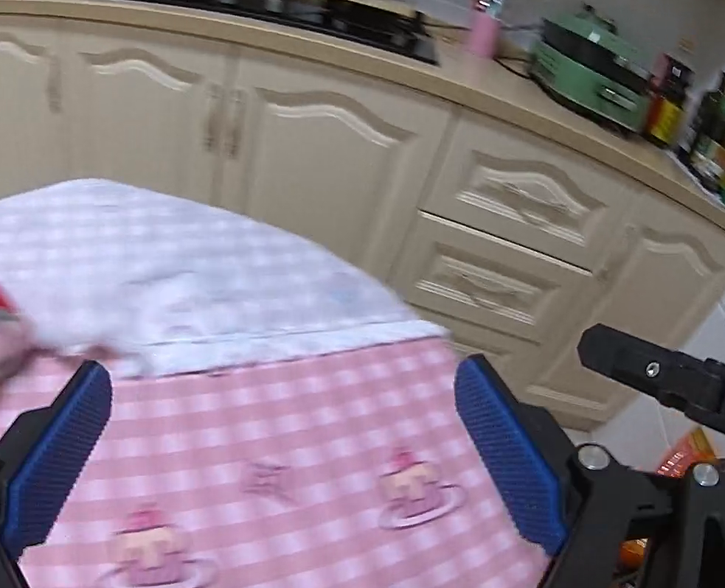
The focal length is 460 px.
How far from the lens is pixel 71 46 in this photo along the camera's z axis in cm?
68.8

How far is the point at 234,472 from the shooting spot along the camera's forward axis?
0.23 meters

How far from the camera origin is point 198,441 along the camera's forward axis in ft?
0.78

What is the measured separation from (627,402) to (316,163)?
1.09 m

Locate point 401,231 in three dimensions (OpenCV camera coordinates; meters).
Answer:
(0.078, -0.121, 0.891)

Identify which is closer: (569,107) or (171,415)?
(171,415)

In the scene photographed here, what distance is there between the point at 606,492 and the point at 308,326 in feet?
0.88

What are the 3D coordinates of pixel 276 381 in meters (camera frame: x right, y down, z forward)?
(-0.054, 0.057, 0.285)

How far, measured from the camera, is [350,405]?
0.29m

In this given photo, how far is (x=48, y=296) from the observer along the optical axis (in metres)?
0.26

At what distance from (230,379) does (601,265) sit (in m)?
0.85

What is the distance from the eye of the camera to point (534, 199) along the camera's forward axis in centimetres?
80.5

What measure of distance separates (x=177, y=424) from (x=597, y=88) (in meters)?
0.91

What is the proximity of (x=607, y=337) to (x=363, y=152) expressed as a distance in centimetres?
69.0

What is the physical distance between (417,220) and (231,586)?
29.95 inches

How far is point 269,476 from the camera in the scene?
0.779ft

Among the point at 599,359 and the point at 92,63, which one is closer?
the point at 599,359

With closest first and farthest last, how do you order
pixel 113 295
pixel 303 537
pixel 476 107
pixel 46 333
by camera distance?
pixel 303 537, pixel 46 333, pixel 113 295, pixel 476 107

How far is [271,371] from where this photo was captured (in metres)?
0.29

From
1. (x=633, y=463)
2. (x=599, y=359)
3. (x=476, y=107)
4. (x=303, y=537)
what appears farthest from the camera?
(x=633, y=463)

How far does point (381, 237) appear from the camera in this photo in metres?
0.91

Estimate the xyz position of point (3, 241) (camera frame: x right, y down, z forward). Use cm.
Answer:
(-28.7, -3.5, 28.1)
